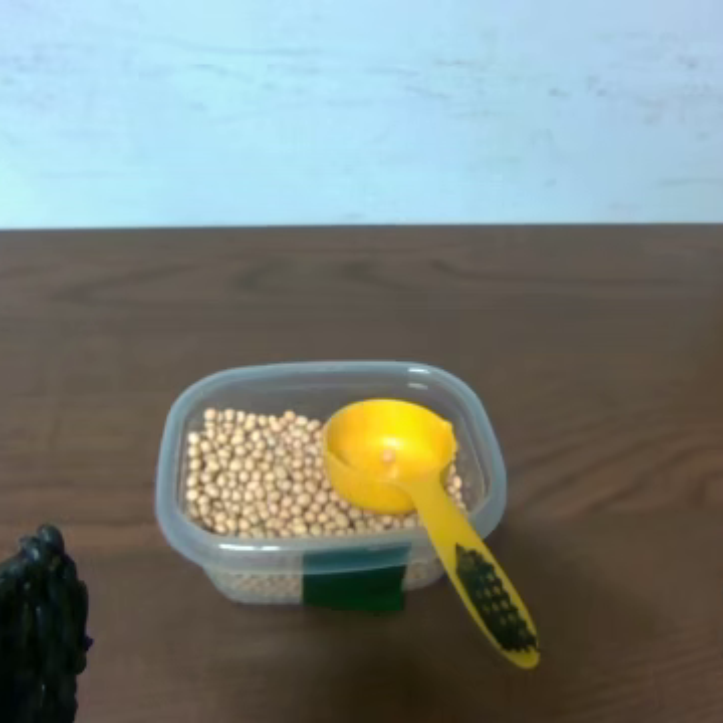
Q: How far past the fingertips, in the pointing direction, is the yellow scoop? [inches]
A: 9 inches
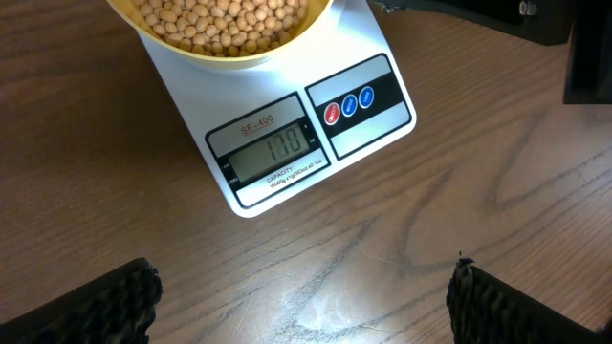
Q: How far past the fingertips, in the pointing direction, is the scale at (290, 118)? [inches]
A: 5 inches
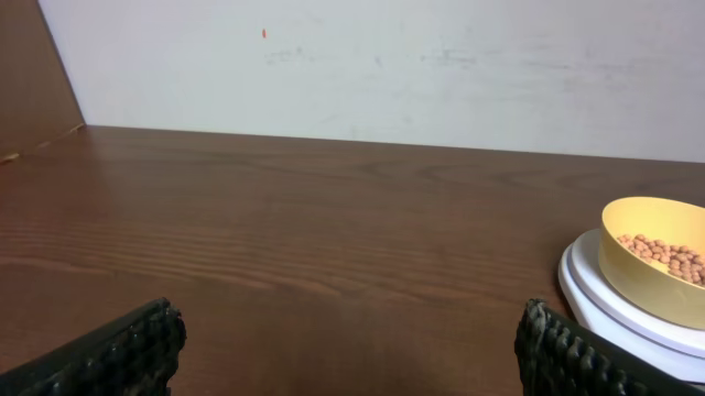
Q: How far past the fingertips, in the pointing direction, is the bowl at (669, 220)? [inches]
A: 8 inches
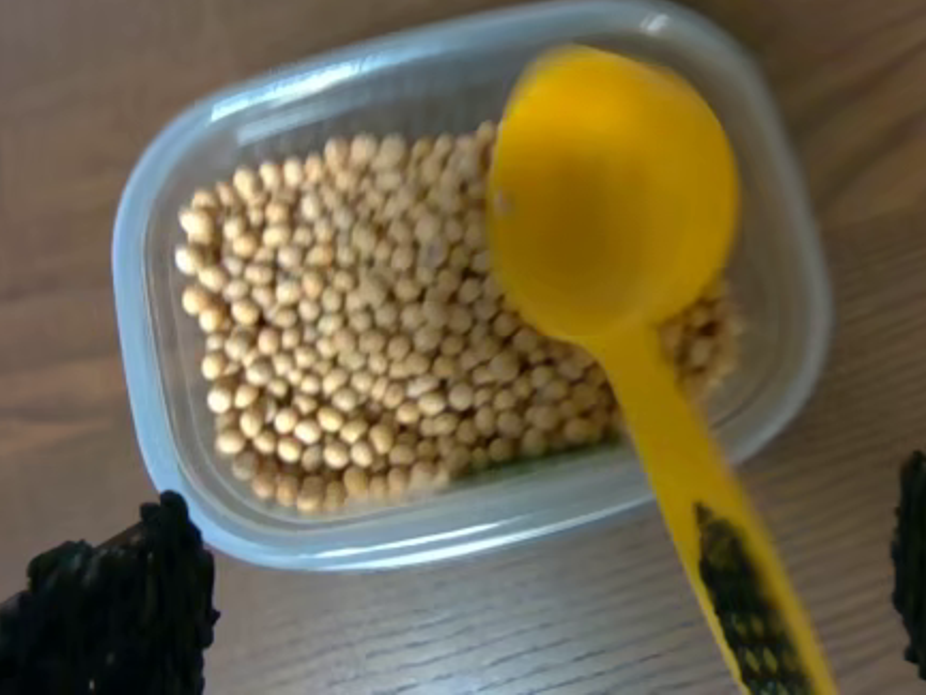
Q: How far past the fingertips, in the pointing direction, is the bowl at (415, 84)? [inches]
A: 4 inches
